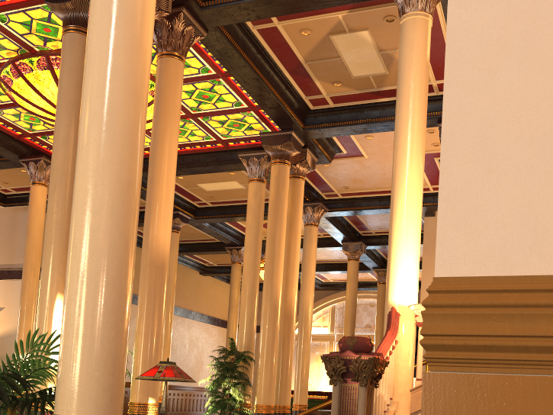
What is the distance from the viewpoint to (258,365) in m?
11.7

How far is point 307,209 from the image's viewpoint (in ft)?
55.0

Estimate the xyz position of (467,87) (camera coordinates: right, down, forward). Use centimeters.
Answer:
(41, -25, 151)

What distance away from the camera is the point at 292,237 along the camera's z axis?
1302 centimetres

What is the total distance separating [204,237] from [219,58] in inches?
491

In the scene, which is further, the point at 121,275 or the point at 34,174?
the point at 34,174

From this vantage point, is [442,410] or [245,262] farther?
[245,262]

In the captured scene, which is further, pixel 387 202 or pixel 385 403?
pixel 387 202

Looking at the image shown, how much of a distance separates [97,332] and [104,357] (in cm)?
13

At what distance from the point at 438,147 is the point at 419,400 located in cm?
788

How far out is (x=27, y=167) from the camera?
1479 cm

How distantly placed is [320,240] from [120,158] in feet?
58.9

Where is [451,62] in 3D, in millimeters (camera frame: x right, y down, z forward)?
(378, -307, 1542)

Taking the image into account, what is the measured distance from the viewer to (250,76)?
1073 cm

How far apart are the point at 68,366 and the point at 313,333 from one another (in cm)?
2632

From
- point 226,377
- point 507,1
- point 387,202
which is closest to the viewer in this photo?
point 507,1

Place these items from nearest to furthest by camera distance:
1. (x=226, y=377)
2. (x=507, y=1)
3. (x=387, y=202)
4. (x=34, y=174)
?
(x=507, y=1) → (x=226, y=377) → (x=34, y=174) → (x=387, y=202)

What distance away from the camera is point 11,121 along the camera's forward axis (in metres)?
13.7

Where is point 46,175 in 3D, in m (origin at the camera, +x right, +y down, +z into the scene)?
(-4.97, -0.65, 14.81)

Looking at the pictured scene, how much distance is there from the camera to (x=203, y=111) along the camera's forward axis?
12762mm

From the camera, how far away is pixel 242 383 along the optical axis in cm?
1253

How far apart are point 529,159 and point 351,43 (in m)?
9.14

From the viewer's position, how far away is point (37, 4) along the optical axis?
9683mm
